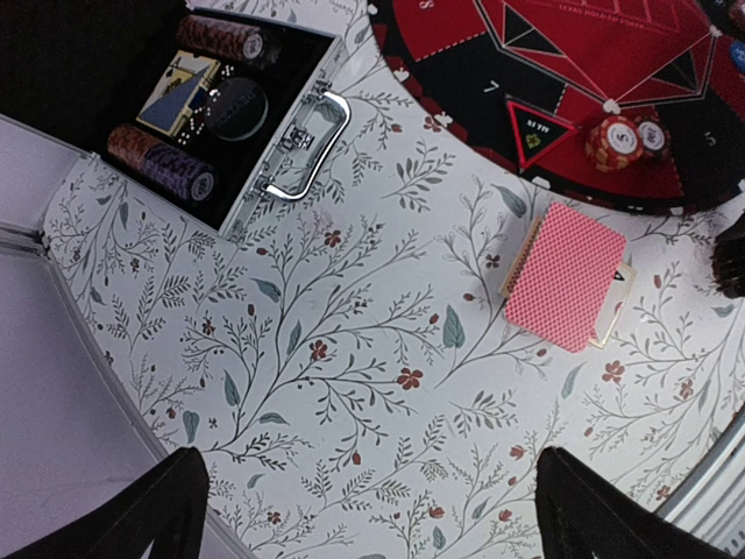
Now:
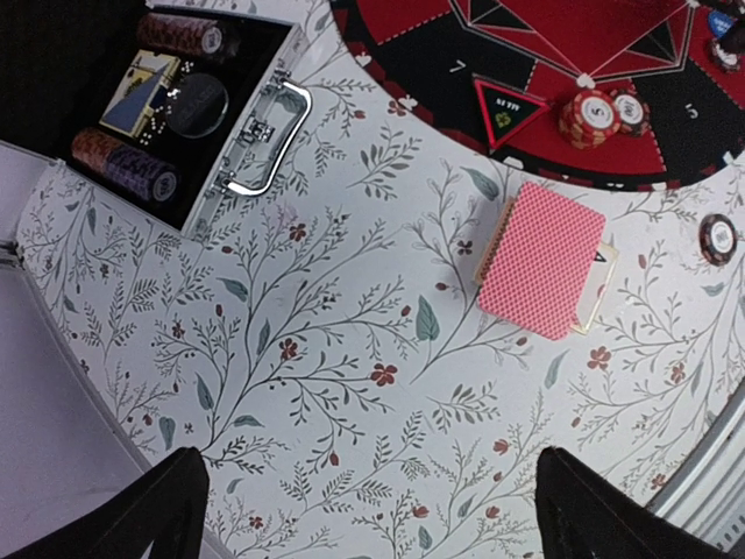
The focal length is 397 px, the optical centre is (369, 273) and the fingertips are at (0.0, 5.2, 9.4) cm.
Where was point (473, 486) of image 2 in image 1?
[488, 489]
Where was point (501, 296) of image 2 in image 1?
[526, 308]
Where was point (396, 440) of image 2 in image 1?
[417, 442]
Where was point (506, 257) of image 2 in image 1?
[533, 272]
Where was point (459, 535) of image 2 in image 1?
[471, 536]
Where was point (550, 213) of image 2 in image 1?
[574, 233]
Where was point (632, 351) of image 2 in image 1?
[645, 366]
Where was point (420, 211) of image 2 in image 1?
[452, 224]
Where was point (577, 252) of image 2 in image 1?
[599, 270]
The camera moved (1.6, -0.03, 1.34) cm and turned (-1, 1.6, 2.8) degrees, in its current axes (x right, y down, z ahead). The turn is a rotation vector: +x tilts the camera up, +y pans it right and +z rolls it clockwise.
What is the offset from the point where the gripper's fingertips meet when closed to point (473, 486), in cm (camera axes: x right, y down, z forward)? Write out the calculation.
In image 1: (488, 489)
Lens distortion: too large to triangulate
Depth by eye ~ 26.5 cm
Right of the camera ~ 7.9 cm
Down from the camera ~ 16.1 cm
Offset = (right, down, depth) - fingertips = (7.9, 16.1, 26.5) - (0.0, 5.2, 9.4) = (7.9, 10.9, 17.1) cm
Is that point where the fingertips would close? no
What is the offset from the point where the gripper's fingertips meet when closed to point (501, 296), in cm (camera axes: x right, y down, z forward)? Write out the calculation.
In image 1: (526, 308)
Lens distortion: too large to triangulate
Depth by eye ~ 24.1 cm
Right of the camera ~ 8.3 cm
Down from the camera ~ 1.4 cm
Offset = (right, down, depth) - fingertips = (8.3, 1.4, 24.1) - (0.0, 5.2, 9.4) = (8.3, -3.8, 14.7) cm
Is that point where the fingertips would close? no
